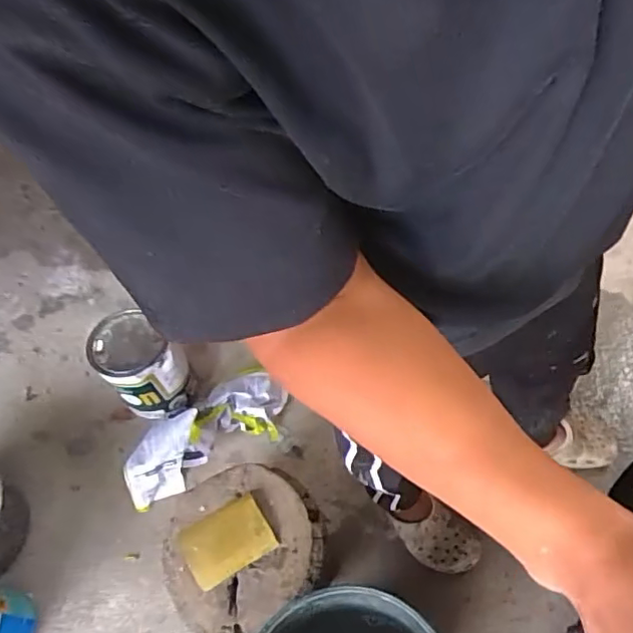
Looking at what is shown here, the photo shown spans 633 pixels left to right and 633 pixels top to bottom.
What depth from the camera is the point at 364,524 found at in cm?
120.1

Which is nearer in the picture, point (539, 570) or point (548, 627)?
point (539, 570)

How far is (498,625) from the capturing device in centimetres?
100.7

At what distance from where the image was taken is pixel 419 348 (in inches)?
12.84

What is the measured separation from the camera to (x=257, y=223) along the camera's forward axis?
0.277 m

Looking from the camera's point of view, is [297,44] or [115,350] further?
[115,350]

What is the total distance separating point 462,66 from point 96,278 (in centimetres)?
157.1

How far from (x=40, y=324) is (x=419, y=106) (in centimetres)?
154.4

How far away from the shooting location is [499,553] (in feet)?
3.631

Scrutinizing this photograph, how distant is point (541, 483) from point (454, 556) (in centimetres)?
89.5

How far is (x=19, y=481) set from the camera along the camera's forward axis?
1330 millimetres

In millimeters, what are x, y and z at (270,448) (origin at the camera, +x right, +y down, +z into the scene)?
(-98, 296, 1311)

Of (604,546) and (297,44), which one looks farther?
(604,546)

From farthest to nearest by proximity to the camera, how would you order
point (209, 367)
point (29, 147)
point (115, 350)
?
point (209, 367)
point (115, 350)
point (29, 147)

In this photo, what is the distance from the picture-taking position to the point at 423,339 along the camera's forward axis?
334mm

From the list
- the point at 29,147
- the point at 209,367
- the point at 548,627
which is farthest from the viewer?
the point at 209,367

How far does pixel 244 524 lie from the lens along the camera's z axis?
971 mm

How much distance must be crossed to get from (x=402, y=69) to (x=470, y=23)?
0.090 feet

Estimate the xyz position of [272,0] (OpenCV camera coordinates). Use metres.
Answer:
(-0.012, -0.096, 0.209)

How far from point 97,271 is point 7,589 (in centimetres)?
83.4

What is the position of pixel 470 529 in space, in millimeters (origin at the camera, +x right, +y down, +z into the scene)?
(298, 411, 1080)

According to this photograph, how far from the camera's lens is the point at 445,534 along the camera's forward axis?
107.9 centimetres

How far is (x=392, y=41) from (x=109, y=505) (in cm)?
124.9
